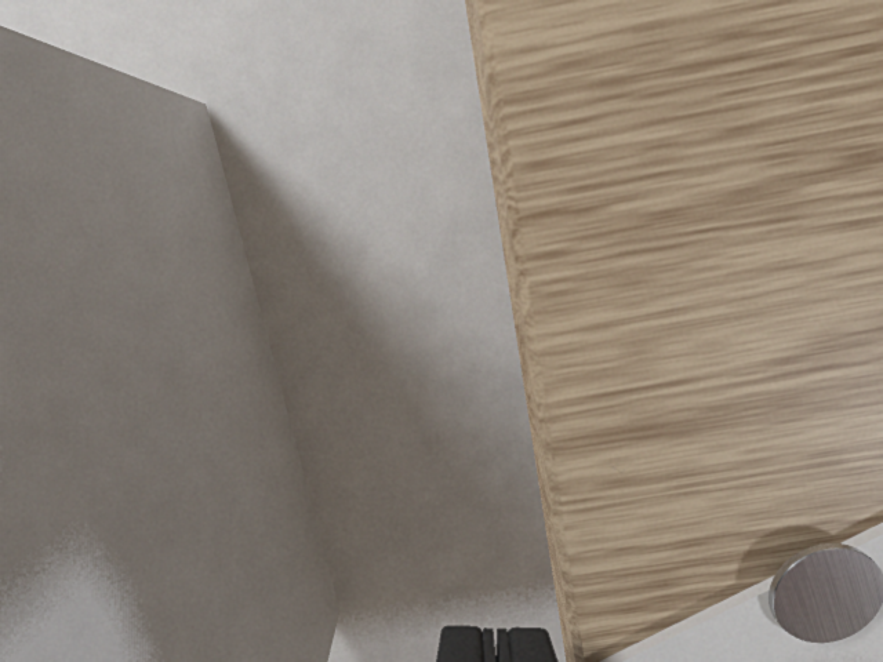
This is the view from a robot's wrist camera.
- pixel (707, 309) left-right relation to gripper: right
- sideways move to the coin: right: 72 millimeters
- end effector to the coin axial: 6 millimeters
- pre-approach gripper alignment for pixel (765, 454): right: 57 millimeters / up: 40 millimeters
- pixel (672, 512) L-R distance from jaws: right: 39 millimeters
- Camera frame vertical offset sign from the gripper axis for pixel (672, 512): up
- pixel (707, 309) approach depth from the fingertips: 10 millimeters
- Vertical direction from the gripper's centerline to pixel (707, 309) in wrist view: up
